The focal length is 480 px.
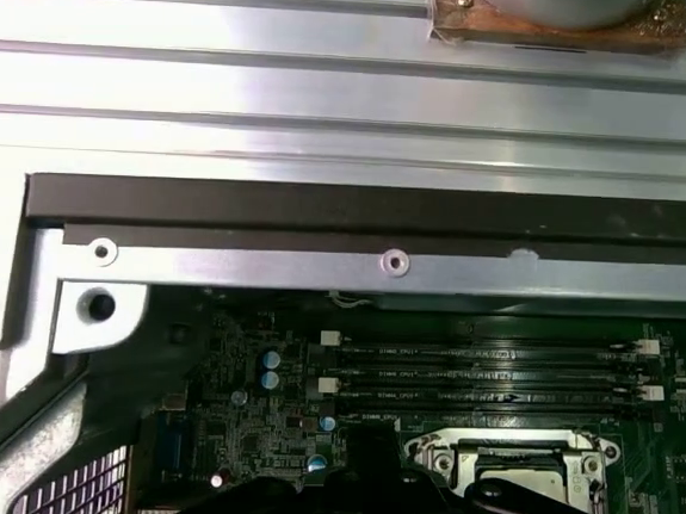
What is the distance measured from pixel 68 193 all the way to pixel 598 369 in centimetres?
23.4

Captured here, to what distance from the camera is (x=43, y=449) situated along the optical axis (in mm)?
87

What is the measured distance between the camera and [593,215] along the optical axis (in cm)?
8.4

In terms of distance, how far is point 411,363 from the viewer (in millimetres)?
224

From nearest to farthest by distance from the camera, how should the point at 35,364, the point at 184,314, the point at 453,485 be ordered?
the point at 35,364, the point at 184,314, the point at 453,485

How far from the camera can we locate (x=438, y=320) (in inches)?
9.02

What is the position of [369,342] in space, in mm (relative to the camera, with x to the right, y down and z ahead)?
(12, 41, 225)

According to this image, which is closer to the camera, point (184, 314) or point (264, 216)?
point (264, 216)

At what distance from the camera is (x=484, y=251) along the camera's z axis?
8.3 centimetres

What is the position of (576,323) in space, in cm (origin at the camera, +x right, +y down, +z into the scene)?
(11.5, 3.3, 23.2)

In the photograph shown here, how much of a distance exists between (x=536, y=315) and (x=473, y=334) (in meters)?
0.034

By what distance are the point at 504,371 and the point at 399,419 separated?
55mm

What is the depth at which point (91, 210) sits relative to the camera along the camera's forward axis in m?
0.079

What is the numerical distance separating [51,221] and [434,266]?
6.6 centimetres

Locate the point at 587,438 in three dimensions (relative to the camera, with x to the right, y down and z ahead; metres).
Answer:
(0.115, 0.086, 0.221)

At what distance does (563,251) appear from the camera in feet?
0.274

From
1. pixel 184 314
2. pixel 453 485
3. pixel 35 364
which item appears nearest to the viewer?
pixel 35 364

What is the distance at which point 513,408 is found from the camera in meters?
0.223

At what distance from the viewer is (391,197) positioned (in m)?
0.083

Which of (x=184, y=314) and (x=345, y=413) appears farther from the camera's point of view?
(x=345, y=413)

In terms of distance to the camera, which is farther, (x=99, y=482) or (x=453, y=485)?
(x=453, y=485)

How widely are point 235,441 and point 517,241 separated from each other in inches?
6.93

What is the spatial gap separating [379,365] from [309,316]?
40 mm
